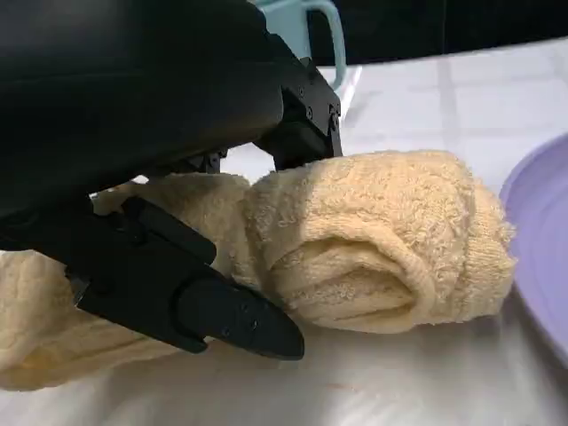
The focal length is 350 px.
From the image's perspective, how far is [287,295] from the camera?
11.2cm

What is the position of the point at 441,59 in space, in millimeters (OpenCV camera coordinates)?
(164, -167, 373)

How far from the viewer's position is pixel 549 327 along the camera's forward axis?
0.106 m

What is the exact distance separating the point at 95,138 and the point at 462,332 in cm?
13.5

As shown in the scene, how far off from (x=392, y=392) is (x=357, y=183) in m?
0.075

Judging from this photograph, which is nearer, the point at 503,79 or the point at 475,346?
the point at 475,346

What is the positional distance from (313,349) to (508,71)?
30.9cm

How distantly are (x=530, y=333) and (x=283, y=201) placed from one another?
0.335 ft

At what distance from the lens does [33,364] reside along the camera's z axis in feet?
0.354

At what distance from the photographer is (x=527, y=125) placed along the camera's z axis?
0.232m

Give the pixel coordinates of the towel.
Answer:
[373,240]

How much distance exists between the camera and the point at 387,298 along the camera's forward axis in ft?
0.349

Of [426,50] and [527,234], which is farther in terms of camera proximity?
[426,50]

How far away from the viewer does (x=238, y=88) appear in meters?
0.078

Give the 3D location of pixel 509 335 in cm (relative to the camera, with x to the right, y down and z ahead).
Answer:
(8.0, 4.4, 12.6)

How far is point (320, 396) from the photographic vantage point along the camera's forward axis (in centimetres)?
12.5

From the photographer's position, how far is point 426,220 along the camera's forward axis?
0.096m
